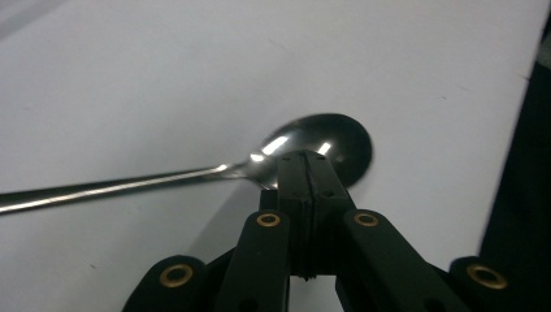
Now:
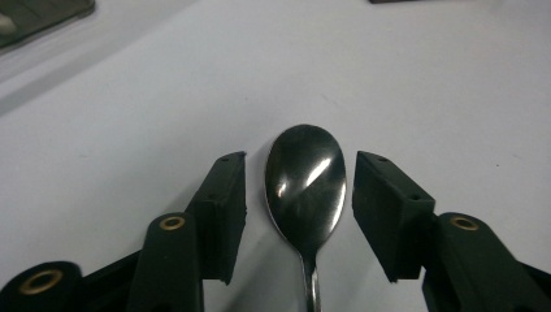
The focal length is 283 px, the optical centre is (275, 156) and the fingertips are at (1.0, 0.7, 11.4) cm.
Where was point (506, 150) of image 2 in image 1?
[454, 83]
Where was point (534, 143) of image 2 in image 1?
[483, 75]
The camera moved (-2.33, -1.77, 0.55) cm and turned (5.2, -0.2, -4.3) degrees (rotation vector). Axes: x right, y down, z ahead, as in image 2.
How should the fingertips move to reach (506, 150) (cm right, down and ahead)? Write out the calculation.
Same point in image 1: (454, 83)
Lens distortion: small
Without the rotation = (454, 83) rotated by (-5.2, 0.2, 4.3) degrees = (456, 123)
Parallax in x = 456 − 506 = -50 px
Pixels from centre = 456 − 275 = 181 px
Depth = (focal length × move right − pixels from centre × move ahead) / parallax = (283 × (-2.33) − 181 × 0.55) / (-50) = (-659.39 − 99.55) / (-50) = -758.94 / (-50) = 15.2 cm
Right of the camera = (x − centre x) × depth / focal length = (506 − 275) × 15.2 / 283 = 12.4 cm
Down from the camera = (y − centre y) × depth / focal length = (150 − 156) × 15.2 / 283 = -0.3 cm
Offset = (right, down, depth) − fingertips = (12.4, -0.3, 15.2) − (1.0, 0.7, 11.4) = (11.4, -1.0, 3.8) cm
Between the fingers? no
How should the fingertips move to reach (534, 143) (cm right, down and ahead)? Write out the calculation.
Same point in image 1: (483, 75)
Lens distortion: small
Without the rotation = (483, 75) rotated by (-5.2, 0.2, 4.3) degrees = (485, 117)
Parallax in x = 485 − 534 = -49 px
Pixels from centre = 485 − 275 = 210 px
Depth = (focal length × move right − pixels from centre × move ahead) / parallax = (283 × (-2.33) − 210 × 0.55) / (-49) = (-659.39 − 115.5) / (-49) = -774.89 / (-49) = 15.8 cm
Right of the camera = (x − centre x) × depth / focal length = (534 − 275) × 15.8 / 283 = 14.5 cm
Down from the camera = (y − centre y) × depth / focal length = (143 − 156) × 15.8 / 283 = -0.7 cm
Offset = (right, down, depth) − fingertips = (14.5, -0.7, 15.8) − (1.0, 0.7, 11.4) = (13.5, -1.4, 4.4) cm
Between the fingers? no
